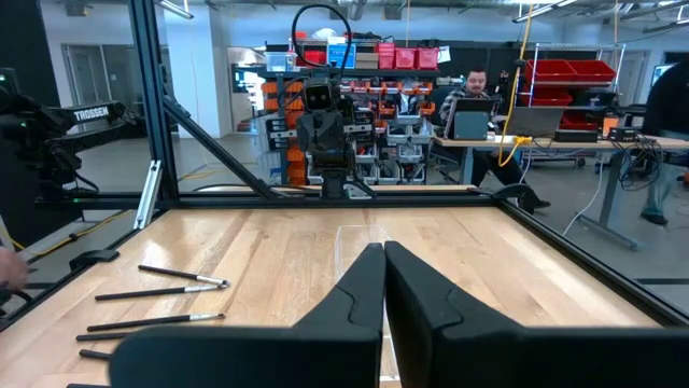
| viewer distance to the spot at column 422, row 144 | 2263 mm |
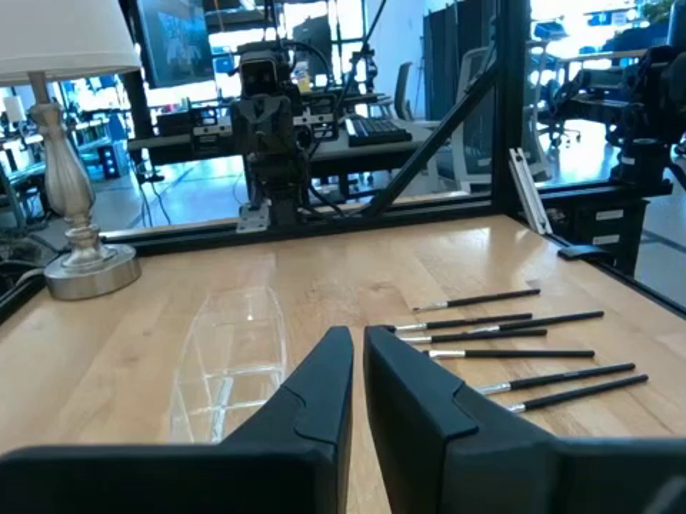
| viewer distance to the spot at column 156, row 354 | 458 mm |
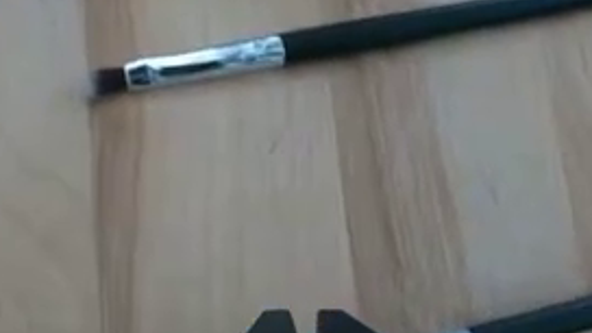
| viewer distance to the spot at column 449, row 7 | 154 mm |
